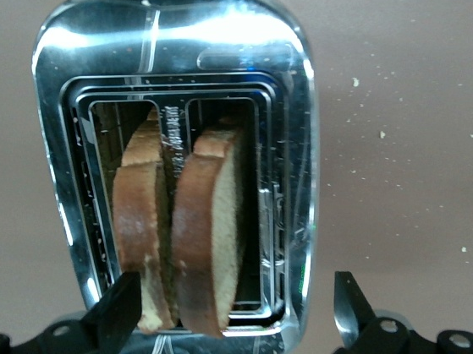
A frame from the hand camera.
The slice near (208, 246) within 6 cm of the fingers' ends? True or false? true
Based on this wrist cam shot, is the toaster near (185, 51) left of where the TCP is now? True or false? true
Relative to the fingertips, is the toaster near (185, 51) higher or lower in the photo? higher
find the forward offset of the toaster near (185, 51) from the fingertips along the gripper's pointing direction 0.005 m
